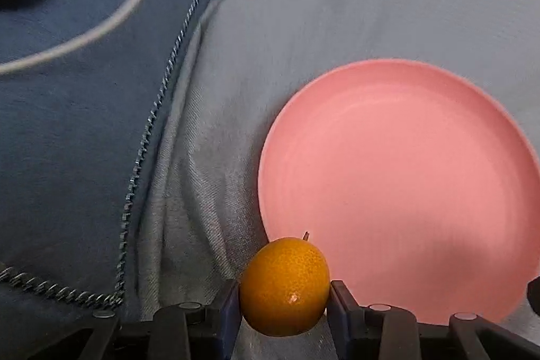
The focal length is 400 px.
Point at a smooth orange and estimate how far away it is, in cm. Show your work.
Position in the image: (286, 278)
Edge pixels: (240, 287), (329, 287)
Apparent span = 329 − 240 = 89 px
Physical span ≈ 3.2 cm
Depth = focal length × physical span ÷ apparent span = 400 × 3.2 ÷ 89 = 14.4 cm
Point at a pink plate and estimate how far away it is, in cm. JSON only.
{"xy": [407, 173], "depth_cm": 25.6}
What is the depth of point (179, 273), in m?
0.216
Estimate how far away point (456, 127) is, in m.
0.267
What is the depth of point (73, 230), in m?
0.158
